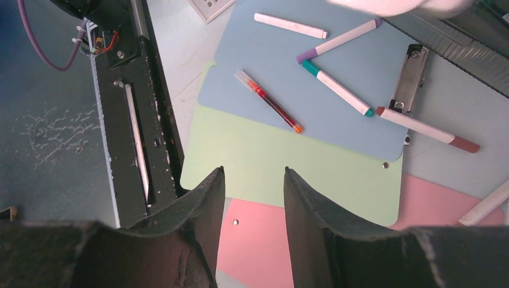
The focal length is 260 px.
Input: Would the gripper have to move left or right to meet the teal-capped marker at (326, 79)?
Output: For the teal-capped marker at (326, 79), it's right.
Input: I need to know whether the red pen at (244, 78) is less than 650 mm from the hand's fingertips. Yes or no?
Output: Yes.
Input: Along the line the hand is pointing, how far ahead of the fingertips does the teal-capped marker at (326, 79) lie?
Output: 21.2 cm in the pointing direction.
